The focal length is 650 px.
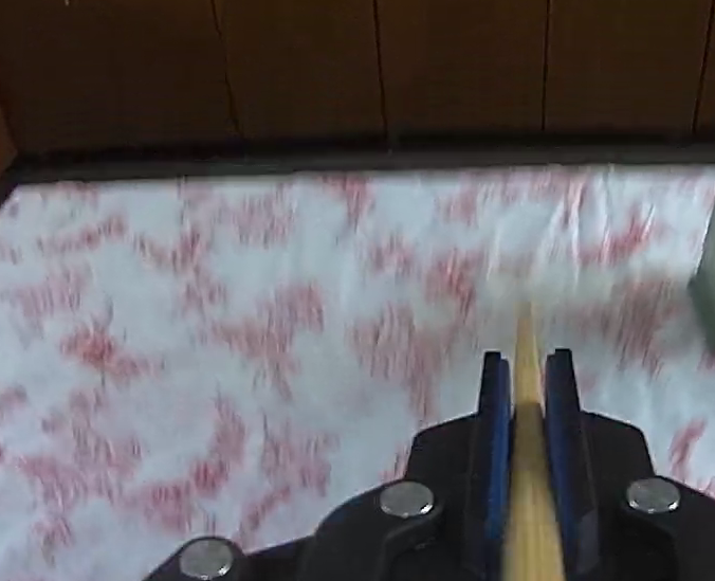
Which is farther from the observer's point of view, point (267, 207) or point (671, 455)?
point (267, 207)

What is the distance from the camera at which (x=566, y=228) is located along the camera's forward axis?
328 millimetres

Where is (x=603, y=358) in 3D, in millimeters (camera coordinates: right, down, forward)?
(104, 31, 264)

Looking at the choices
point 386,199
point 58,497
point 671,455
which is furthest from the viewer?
point 386,199

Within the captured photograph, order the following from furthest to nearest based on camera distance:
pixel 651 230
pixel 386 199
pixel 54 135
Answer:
pixel 54 135
pixel 386 199
pixel 651 230

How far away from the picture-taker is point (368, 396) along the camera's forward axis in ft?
0.885

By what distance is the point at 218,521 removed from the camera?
236 millimetres

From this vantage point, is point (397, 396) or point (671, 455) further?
point (397, 396)

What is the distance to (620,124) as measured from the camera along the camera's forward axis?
1355 mm

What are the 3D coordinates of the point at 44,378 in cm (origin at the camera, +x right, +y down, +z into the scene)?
(-16.0, 4.7, 30.0)

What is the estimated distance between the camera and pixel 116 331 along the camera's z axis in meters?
0.317

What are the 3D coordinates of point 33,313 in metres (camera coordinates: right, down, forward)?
(-0.185, 0.018, 0.335)

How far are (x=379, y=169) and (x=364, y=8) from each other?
0.361 metres

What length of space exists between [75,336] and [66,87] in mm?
1438

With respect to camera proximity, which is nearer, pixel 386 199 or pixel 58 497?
pixel 58 497

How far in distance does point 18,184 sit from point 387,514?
73.19 inches

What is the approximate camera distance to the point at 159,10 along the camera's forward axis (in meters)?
1.326

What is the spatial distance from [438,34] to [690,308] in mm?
1142

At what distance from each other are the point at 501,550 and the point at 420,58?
135.7 cm

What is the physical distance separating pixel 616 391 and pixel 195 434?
176mm

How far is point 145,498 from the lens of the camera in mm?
246

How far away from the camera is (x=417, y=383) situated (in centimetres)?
27.1

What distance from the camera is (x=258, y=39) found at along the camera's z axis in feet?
4.417
